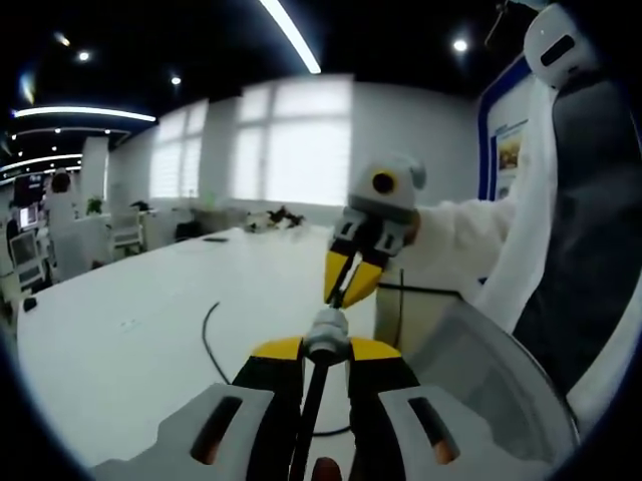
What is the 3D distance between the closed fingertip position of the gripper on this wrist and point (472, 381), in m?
0.20

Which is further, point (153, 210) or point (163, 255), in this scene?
point (153, 210)

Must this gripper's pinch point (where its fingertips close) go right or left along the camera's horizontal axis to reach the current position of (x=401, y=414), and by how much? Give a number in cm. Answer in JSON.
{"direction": "right", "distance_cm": 1.9}

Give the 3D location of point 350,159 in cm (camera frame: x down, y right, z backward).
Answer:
(-93.4, 30.4, -226.8)

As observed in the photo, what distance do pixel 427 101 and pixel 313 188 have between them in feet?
5.87

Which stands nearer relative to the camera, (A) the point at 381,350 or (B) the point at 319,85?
(A) the point at 381,350

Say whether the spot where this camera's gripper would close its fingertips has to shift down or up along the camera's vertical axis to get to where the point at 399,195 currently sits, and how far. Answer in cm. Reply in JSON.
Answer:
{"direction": "up", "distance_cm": 11.0}

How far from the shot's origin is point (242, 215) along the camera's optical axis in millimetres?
2528

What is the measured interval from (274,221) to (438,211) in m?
1.62

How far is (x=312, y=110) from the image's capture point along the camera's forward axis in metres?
2.23

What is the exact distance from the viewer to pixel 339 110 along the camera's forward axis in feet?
7.09

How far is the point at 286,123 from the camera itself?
2.33 meters

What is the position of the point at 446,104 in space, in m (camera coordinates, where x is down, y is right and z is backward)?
(-1.639, 1.467, -1.816)

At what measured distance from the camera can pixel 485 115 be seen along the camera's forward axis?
1559 millimetres

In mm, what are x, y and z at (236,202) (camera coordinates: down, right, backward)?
(-534, -1189, -2682)

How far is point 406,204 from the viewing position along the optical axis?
0.739 feet

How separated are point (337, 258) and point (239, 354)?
1.159 ft

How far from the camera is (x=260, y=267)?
0.92m

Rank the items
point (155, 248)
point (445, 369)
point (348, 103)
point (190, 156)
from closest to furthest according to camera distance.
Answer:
point (445, 369) < point (348, 103) < point (155, 248) < point (190, 156)

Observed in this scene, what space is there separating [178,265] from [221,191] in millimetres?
2207

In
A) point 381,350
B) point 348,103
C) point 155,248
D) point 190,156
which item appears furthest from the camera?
point 190,156

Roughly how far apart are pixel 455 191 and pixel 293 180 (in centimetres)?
192.9

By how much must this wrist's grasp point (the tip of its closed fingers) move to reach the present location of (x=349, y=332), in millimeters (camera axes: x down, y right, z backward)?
(174, 63, -396)

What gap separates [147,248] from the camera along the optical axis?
2.33m

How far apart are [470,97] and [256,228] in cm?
288.7

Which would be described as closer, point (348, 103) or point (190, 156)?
point (348, 103)

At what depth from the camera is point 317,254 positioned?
1189 mm
